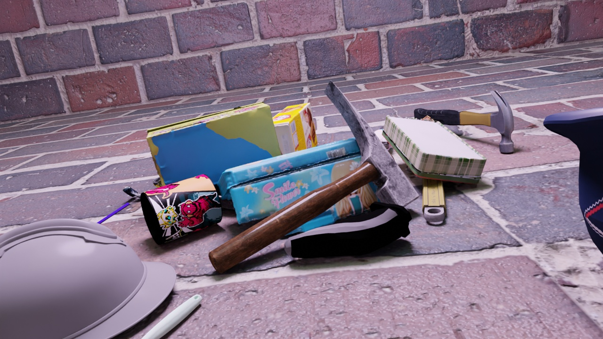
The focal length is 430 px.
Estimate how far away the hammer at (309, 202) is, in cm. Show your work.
Opposite edges: (210, 262), (377, 136)
Actual size across the view ≈ 28.9 cm
Size in pixels = √((377 - 210)² + (262 - 136)²) = 209 px
Depth = focal length · actual size / size in pixels = 430 · 28.9 / 209 = 59.5 cm
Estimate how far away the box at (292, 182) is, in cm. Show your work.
Opposite edges: (221, 198), (360, 163)
Actual size across the view ≈ 22.3 cm
Size in pixels = √((360 - 221)² + (198 - 163)²) = 143 px
Depth = focal length · actual size / size in pixels = 430 · 22.3 / 143 = 67.1 cm
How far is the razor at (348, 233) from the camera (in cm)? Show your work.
Opposite edges: (292, 257), (407, 210)
Actual size across the view ≈ 15.4 cm
Size in pixels = √((407 - 292)² + (257 - 210)²) = 124 px
Depth = focal length · actual size / size in pixels = 430 · 15.4 / 124 = 53.4 cm
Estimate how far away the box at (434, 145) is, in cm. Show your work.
Opposite edges: (387, 116), (473, 183)
Actual size across the view ≈ 19.3 cm
Size in pixels = √((473 - 387)² + (183 - 116)²) = 109 px
Depth = focal length · actual size / size in pixels = 430 · 19.3 / 109 = 76.1 cm
